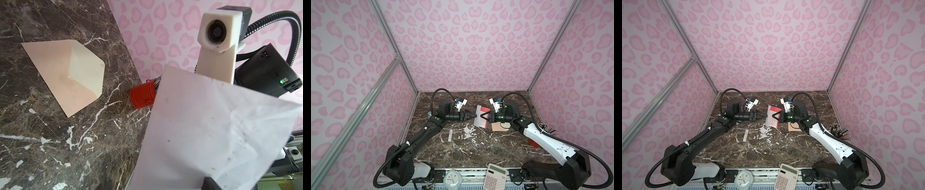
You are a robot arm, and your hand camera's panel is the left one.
Comparing the spot at 67,135 and the spot at 68,52, the smaller distance from the camera belongs to the spot at 67,135.
Comparing the spot at 248,185 and the envelope located at 64,76, the smaller distance from the camera belongs to the spot at 248,185.
Comparing the spot at 124,15 and the spot at 89,165, the smaller distance from the camera belongs to the spot at 89,165.
Comparing the spot at 88,165 and the spot at 162,178, the smaller distance from the camera belongs to the spot at 162,178.
The segment joining the envelope located at 64,76 and the spot at 162,178 has a length of 13.6 inches.
The spot at 89,165 and the spot at 248,185 sit about 13.6 inches from each other.
